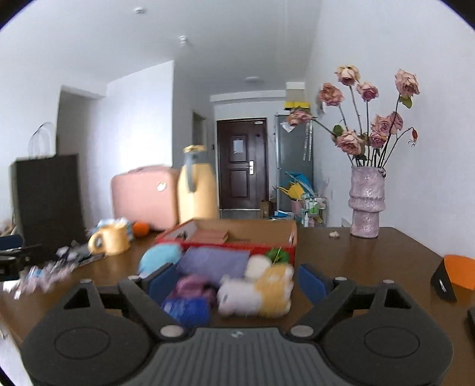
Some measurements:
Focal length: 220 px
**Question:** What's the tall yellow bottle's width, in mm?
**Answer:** 131

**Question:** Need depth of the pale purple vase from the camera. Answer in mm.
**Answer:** 629

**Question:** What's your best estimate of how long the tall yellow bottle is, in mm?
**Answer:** 245

